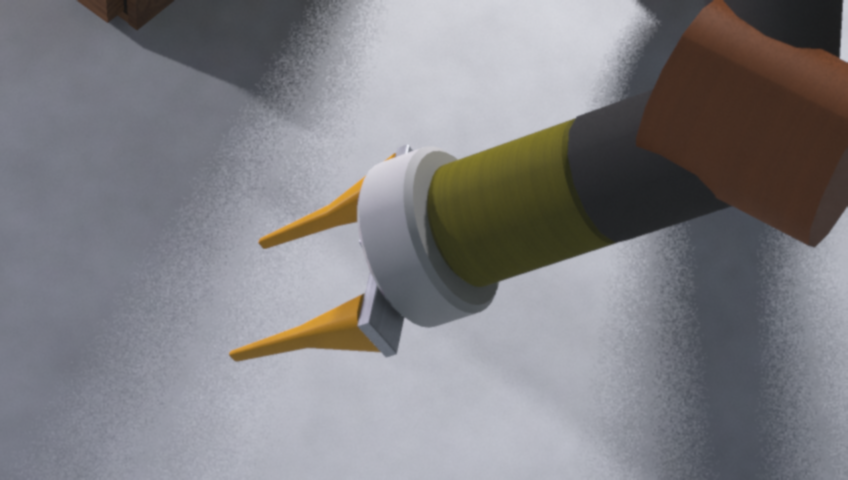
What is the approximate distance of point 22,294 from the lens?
133.4 centimetres

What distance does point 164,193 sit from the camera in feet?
4.504

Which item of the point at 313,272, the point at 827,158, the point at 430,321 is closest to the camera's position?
the point at 827,158

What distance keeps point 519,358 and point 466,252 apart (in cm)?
27.1

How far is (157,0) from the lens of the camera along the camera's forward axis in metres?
1.432

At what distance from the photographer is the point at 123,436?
50.78 inches

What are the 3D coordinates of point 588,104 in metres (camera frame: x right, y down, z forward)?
(0.084, -0.069, 1.419)

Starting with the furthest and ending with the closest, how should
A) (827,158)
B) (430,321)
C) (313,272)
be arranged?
1. (313,272)
2. (430,321)
3. (827,158)

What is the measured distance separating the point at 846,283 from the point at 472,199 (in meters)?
0.360

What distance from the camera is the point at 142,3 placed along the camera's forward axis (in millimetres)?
1421

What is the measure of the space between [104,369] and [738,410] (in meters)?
0.300

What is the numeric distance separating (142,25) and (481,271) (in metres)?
0.422

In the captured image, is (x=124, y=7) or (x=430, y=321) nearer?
(x=430, y=321)

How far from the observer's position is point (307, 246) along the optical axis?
53.47 inches

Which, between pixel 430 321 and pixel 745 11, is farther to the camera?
pixel 430 321

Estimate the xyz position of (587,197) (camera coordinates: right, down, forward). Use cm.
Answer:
(6.1, -1.6, 103.2)

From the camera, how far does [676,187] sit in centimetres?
101.8

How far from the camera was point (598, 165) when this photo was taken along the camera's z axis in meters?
1.028

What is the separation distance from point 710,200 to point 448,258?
10.8 cm

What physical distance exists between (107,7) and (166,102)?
0.058 metres

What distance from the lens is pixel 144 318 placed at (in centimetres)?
132.9

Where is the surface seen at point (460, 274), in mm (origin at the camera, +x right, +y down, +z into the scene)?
(14, 13, 1070)
